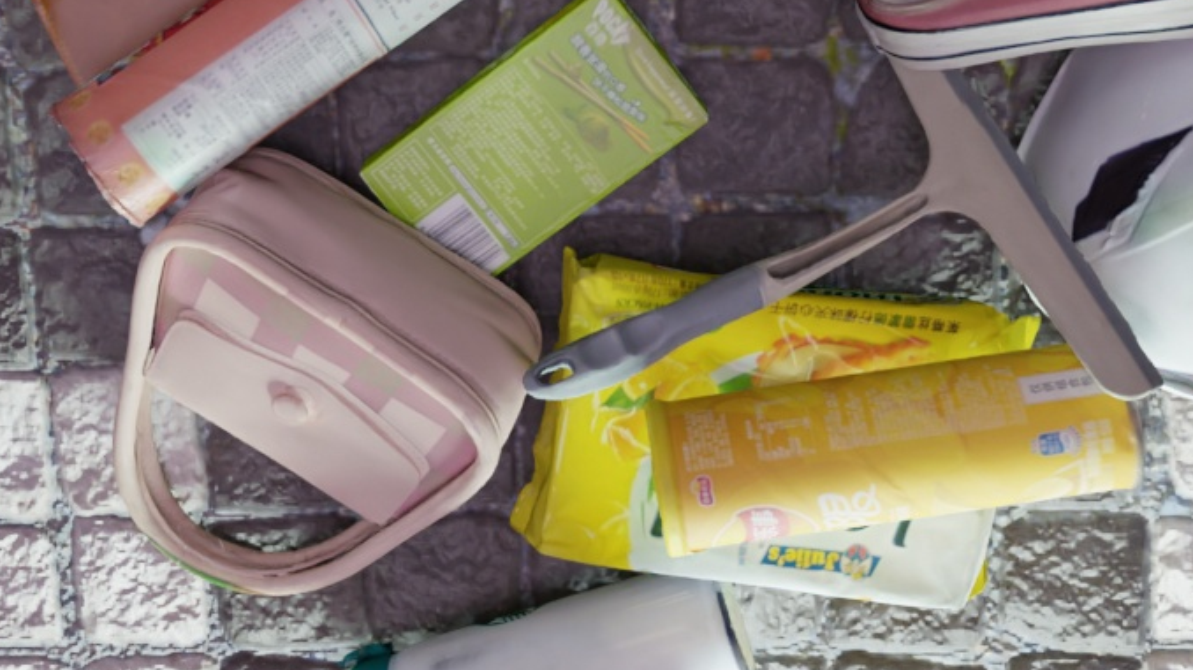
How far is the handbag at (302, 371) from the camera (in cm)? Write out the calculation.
Edges: (141, 258), (491, 478)
Physical size across the view ≈ 20.8 cm
Size in the image = √((491 − 141)² + (478 − 258)²) = 413 px
Focal length ≈ 1610 px
Distance from the camera = focal length × physical size / size in the image = 1610 × 20.8 / 413 = 81.1 cm
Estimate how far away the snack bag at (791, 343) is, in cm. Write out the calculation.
Edges: (534, 452), (992, 512)
Physical size across the view ≈ 23.0 cm
Size in the image = √((992 − 534)² + (512 − 452)²) = 462 px
Distance from the camera = focal length × physical size / size in the image = 1610 × 23.0 / 462 = 80.2 cm
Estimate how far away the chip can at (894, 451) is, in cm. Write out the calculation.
Edges: (655, 485), (1133, 413)
Physical size across the view ≈ 21.9 cm
Size in the image = √((1133 − 655)² + (485 − 413)²) = 483 px
Distance from the camera = focal length × physical size / size in the image = 1610 × 21.9 / 483 = 73.0 cm
